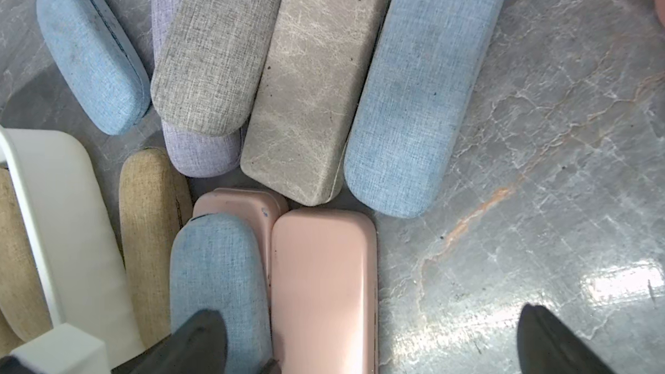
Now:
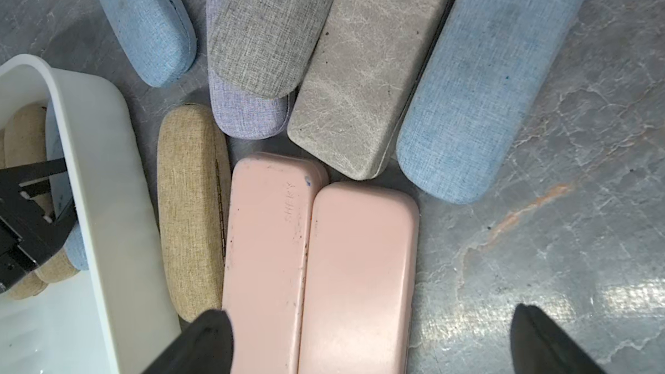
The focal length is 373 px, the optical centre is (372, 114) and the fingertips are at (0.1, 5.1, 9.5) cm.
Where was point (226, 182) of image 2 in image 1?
[187, 222]
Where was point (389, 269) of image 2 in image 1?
[349, 290]
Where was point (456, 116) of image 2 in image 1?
[393, 134]
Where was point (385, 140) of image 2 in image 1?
[334, 164]
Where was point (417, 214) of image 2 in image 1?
[374, 232]
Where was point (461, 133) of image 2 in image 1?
[399, 150]
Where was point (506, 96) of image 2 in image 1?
[436, 111]
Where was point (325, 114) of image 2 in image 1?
[274, 145]
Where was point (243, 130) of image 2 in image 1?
[198, 169]
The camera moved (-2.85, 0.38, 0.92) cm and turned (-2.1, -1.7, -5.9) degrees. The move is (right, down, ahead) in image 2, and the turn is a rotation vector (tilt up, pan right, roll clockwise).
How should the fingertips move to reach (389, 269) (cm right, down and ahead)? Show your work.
Match in image 1: (349, 290)
Lens distortion: small
Without the rotation = (349, 290) rotated by (2.1, 1.7, 5.9) degrees = (343, 271)
Parallax in x = 343 - 389 = -46 px
Pixels from centre = 343 - 372 = -29 px
Depth = (focal length · move right - pixels from centre · move ahead) / parallax = (373 · (-2.85) - (-29) · 0.92) / (-46) = (-1063.05 - (-26.68)) / (-46) = -1036.37 / (-46) = 22.5 cm
Right of the camera ≈ 1.0 cm
Down from the camera ≈ 8.7 cm
Offset = (right, down, depth) - fingertips = (1.0, 8.7, 22.5) - (0.1, 5.1, 9.5) = (0.9, 3.6, 13.0) cm
If I closed now, would that point be between the fingertips? no
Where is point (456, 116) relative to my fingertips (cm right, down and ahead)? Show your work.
Match in image 1: (393, 134)
Lens distortion: small
Without the rotation = (393, 134) rotated by (2.1, 1.7, 5.9) degrees = (403, 123)
Parallax in x = 403 - 456 = -53 px
Pixels from centre = 403 - 372 = 31 px
Depth = (focal length · move right - pixels from centre · move ahead) / parallax = (373 · (-2.85) - 31 · 0.92) / (-53) = (-1063.05 - 28.52) / (-53) = -1091.57 / (-53) = 20.6 cm
Right of the camera = (x - centre x) · depth / focal length = (456 - 372) · 20.6 / 373 = 4.6 cm
Down from the camera = (y - centre y) · depth / focal length = (116 - 114) · 20.6 / 373 = 0.1 cm
Offset = (right, down, depth) - fingertips = (4.6, 0.1, 20.6) - (0.1, 5.1, 9.5) = (4.5, -5.0, 11.1) cm
If I closed now, would that point be between the fingertips? no
